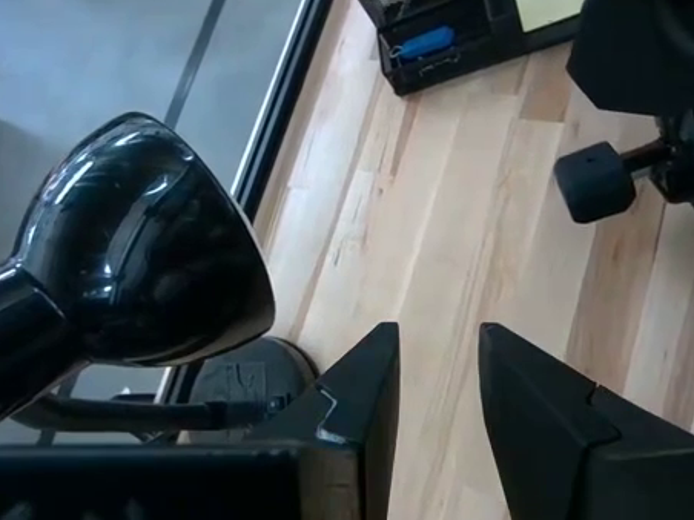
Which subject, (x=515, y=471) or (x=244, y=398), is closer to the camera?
(x=515, y=471)

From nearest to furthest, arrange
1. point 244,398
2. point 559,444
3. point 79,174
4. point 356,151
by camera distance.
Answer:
point 559,444 → point 79,174 → point 244,398 → point 356,151

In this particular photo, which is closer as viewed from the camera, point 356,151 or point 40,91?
point 356,151

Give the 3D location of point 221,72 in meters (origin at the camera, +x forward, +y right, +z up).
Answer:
(1.869, -0.451, 0.683)

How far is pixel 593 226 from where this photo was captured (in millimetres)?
355

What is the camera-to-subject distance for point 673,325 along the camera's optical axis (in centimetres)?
31.3

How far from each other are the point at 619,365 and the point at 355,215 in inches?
9.91

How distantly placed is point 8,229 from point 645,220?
8.087ft

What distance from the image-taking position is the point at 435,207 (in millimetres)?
422

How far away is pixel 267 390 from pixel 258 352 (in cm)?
3.6

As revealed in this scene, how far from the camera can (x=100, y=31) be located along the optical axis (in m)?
2.322

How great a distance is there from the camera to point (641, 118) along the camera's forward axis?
0.357 m

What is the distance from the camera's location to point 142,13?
2.221m

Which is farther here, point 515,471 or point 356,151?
point 356,151

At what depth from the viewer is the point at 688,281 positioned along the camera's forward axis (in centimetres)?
31.5

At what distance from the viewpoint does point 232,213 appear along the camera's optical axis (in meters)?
0.223

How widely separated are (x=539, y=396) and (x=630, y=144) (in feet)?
1.183

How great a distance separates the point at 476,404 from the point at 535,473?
0.306m

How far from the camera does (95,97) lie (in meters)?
2.191

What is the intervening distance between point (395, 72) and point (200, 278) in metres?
0.303

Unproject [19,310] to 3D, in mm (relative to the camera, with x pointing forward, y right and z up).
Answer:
(207, -127, -20)

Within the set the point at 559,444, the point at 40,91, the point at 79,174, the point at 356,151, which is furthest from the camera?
the point at 40,91

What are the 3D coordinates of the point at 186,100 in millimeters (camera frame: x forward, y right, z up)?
(1919, -590, 594)
